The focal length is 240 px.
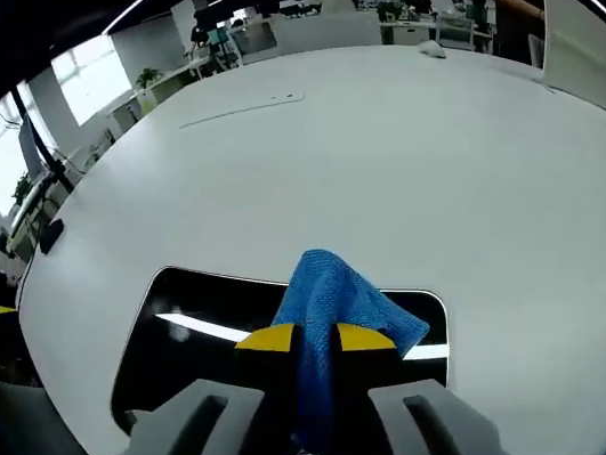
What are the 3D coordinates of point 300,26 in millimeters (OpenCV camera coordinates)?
(-9, -901, 798)

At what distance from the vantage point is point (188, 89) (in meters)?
0.842

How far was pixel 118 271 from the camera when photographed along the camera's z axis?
0.685 ft

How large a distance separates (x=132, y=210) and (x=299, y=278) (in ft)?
0.965

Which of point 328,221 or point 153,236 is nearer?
point 328,221

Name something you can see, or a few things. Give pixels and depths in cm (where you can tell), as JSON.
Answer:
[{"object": "mirror", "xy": [204, 333]}, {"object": "blue cleaning cloth", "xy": [337, 308], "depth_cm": 11.0}]

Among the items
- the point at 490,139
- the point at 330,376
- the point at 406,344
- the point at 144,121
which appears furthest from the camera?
the point at 144,121

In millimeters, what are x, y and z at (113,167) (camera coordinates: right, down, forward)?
(-488, -150, 459)

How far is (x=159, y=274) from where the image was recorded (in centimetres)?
18.9

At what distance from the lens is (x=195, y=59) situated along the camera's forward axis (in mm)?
3146

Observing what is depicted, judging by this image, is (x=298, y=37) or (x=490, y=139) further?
(x=298, y=37)

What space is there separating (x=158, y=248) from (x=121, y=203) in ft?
0.588

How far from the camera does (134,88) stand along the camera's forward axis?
3.515 meters

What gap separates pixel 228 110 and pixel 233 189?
29.8 centimetres

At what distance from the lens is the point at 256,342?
0.086 metres

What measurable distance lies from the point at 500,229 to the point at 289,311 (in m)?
0.176

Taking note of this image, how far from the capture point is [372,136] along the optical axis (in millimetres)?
265

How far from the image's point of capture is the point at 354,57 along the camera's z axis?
59.7cm
